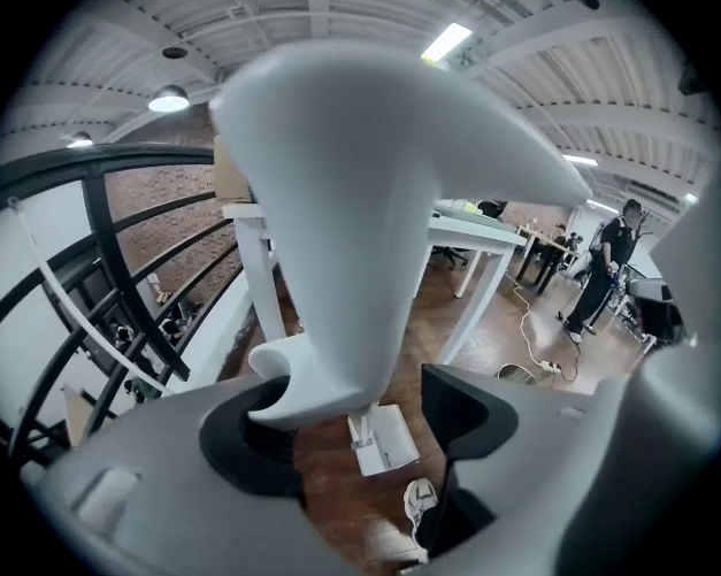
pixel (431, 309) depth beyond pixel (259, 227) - 0.98 m.
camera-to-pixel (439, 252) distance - 2.26 m.
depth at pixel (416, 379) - 0.81 m.
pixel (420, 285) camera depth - 1.57 m.
